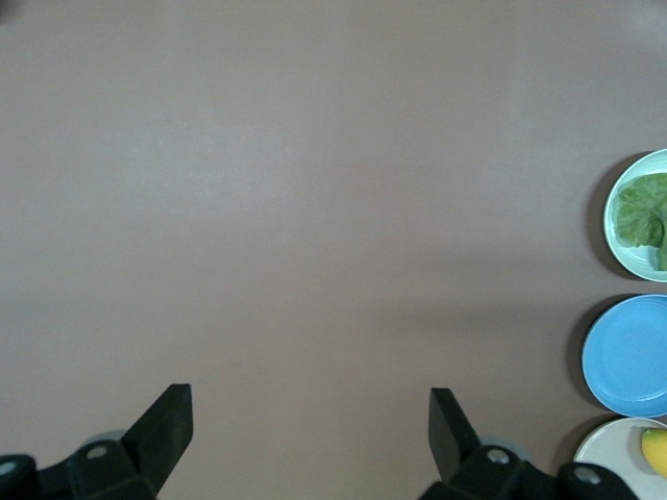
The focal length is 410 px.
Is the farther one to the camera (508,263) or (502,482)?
(508,263)

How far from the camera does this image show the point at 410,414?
654 mm

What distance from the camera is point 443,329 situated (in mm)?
639

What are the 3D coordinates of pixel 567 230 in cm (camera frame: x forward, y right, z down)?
(61.9, 35.6, -3.7)

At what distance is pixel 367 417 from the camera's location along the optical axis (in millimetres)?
656

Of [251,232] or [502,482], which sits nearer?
[502,482]

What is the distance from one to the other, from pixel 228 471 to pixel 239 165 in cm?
50.3

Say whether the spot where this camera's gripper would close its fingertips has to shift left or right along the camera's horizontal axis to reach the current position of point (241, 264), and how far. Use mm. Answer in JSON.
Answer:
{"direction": "left", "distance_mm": 139}

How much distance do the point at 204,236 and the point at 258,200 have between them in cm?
10.3

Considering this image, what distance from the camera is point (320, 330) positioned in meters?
0.64

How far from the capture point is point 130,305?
2.112 ft

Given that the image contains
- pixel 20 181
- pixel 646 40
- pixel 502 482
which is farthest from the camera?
pixel 20 181

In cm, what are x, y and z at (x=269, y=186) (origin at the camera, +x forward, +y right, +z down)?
(62.0, -10.3, -10.4)

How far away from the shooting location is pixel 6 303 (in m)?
0.65

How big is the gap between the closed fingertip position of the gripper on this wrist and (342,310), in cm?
47.5

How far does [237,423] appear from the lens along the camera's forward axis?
0.66 m

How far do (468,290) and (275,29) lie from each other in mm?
491

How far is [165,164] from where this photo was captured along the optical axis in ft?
2.03

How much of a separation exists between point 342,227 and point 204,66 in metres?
0.32

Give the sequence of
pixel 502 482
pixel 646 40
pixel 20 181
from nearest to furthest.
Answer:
1. pixel 502 482
2. pixel 646 40
3. pixel 20 181

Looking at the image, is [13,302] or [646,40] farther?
[13,302]

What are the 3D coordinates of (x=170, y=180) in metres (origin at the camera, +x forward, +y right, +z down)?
(0.621, -0.257, -0.114)

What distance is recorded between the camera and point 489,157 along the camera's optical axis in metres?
0.61

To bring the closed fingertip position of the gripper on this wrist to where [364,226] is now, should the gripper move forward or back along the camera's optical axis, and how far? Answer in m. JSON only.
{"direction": "forward", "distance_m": 0.459}

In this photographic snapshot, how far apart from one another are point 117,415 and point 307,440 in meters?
0.32

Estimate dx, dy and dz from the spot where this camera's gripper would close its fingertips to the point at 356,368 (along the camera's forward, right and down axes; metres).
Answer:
(0.484, 0.043, 0.120)

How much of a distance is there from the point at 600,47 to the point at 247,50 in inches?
20.53
